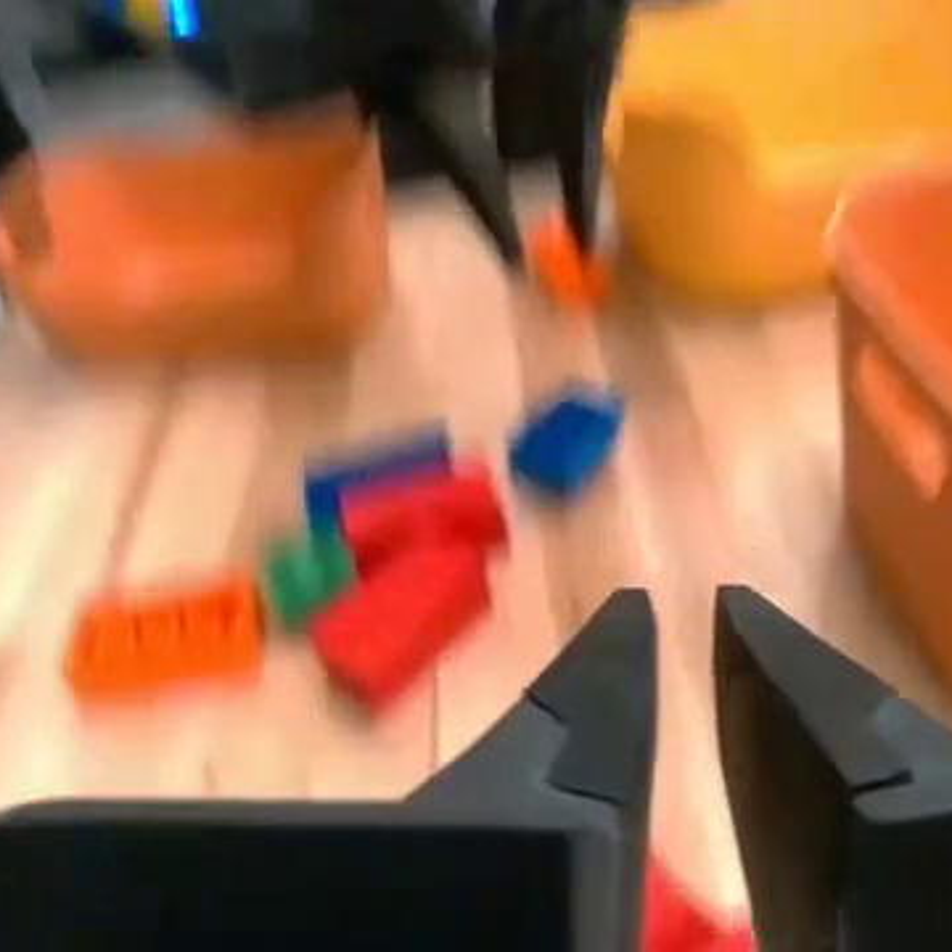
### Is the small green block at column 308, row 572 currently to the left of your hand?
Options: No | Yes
Yes

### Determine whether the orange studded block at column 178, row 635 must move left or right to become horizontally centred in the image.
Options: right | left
right

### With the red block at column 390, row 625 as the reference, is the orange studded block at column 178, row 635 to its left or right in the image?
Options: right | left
left

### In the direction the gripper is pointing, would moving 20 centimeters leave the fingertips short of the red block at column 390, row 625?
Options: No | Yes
No

